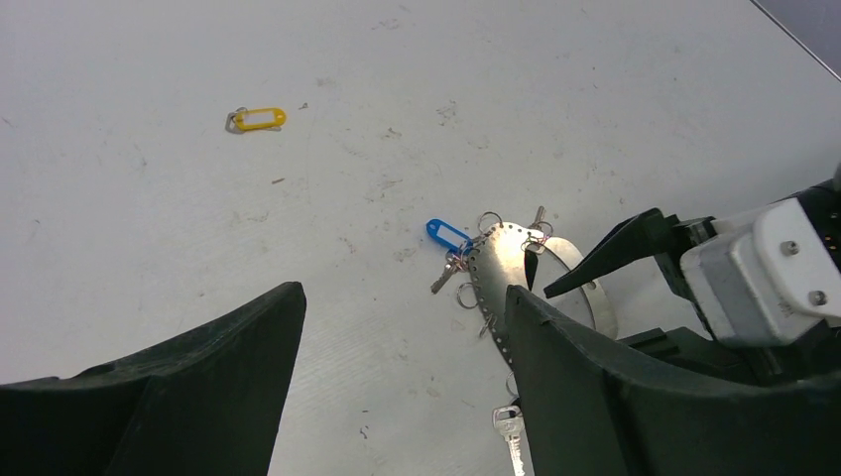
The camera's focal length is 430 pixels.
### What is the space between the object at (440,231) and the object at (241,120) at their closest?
7.2 inches

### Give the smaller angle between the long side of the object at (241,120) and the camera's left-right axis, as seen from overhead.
8 deg

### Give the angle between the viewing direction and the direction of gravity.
25 deg

